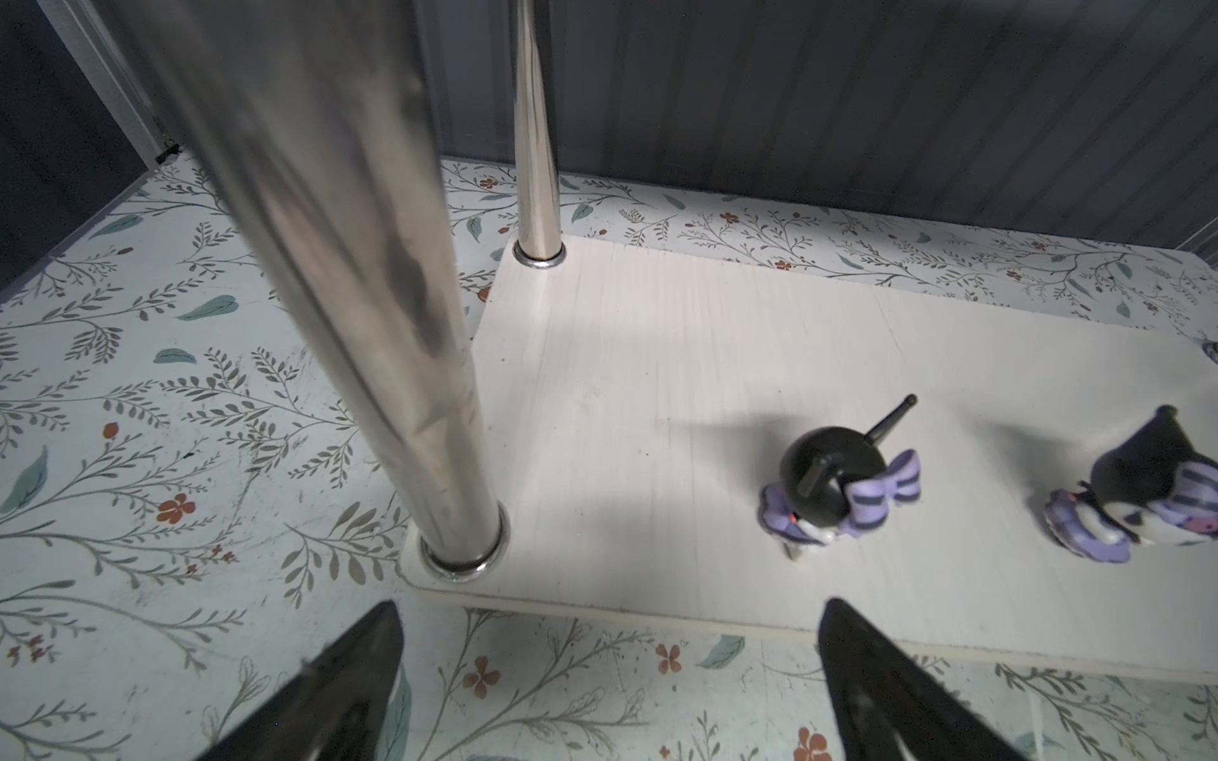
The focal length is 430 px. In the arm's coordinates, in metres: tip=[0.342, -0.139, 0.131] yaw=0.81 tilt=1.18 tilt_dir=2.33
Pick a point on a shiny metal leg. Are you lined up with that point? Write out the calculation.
Shiny metal leg: at (289, 88)
Going straight down, the gripper lands at: (571, 698)
Error right in the image ≈ -0.042 m
Error up in the image ≈ 0.025 m
Image right, in the arm's axes = (cos(yaw), sin(yaw)) = (cos(0.81), sin(0.81)) = (0.689, 0.724)
Image up, in the arm's axes = (-sin(yaw), cos(yaw)) = (-0.724, 0.689)
Move = error right × image right + error up × image up = -0.042 × (0.689, 0.724) + 0.025 × (-0.724, 0.689) = (-0.047, -0.013) m
New position = tip + move = (0.342, -0.139) + (-0.047, -0.013) = (0.295, -0.152) m
Length of the move = √((-0.047)² + (-0.013)²) = 0.049 m
Lined up (within 0.02 m)? 0.049 ≥ 0.02, so no
